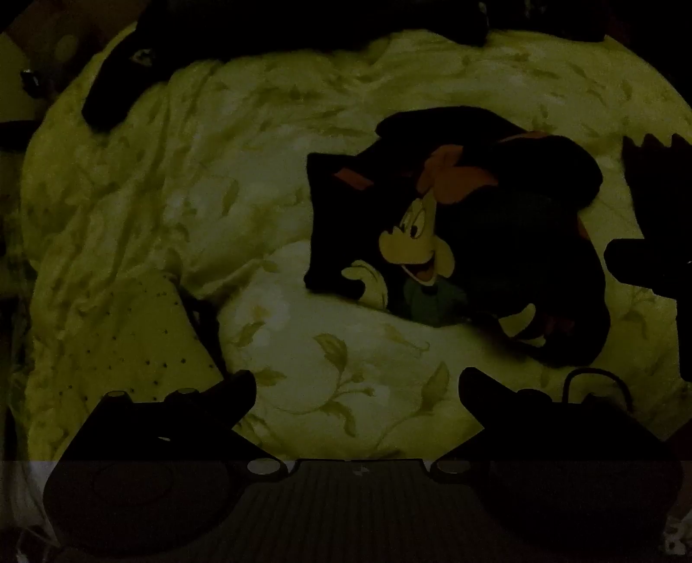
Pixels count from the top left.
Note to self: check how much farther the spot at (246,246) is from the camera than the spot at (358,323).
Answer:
2.5in
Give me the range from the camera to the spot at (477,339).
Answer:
9.8in
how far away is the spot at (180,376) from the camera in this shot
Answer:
10.2in
